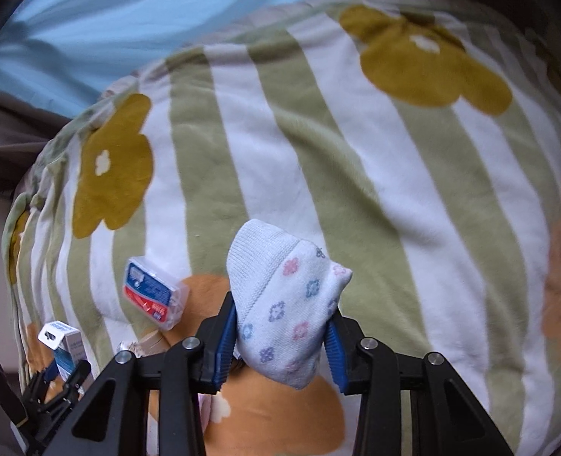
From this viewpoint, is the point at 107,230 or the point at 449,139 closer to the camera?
the point at 449,139

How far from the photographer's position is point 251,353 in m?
0.091

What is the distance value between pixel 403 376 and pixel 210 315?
196mm

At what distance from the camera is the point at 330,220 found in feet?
0.679

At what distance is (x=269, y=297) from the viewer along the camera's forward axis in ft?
0.321

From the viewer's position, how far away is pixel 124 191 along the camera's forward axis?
276 millimetres

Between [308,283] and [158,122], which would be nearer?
[308,283]

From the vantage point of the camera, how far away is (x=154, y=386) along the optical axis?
60mm

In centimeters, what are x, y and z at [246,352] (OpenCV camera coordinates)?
(-1.6, 5.6, 9.3)

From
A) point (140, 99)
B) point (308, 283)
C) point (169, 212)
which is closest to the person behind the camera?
point (308, 283)

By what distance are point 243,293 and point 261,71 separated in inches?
11.36

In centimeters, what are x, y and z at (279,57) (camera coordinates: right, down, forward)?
(-0.1, -23.8, 25.8)

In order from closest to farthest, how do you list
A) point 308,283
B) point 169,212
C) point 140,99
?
point 308,283 < point 169,212 < point 140,99

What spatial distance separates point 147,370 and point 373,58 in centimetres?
34.0

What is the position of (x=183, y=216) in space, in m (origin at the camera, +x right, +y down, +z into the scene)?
(-0.107, -0.013, 0.241)

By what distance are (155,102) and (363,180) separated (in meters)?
0.320

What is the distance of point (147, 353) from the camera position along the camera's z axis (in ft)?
0.680

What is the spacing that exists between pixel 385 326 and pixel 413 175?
13.6 cm

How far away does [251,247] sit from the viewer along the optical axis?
119 millimetres

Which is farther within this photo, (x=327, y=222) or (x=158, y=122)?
(x=158, y=122)

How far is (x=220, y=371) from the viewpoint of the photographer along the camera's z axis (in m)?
0.068

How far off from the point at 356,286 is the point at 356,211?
6.6 centimetres

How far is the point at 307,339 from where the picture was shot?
9.0 cm
